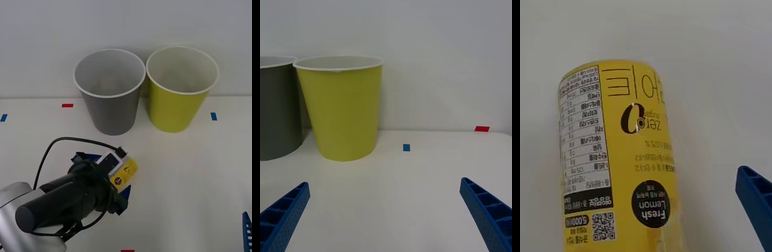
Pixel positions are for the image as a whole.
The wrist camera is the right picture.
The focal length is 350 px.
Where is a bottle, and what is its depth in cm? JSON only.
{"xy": [625, 203], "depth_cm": 16.2}
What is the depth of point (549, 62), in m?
0.268
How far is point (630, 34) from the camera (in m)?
0.262
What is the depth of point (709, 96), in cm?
22.8
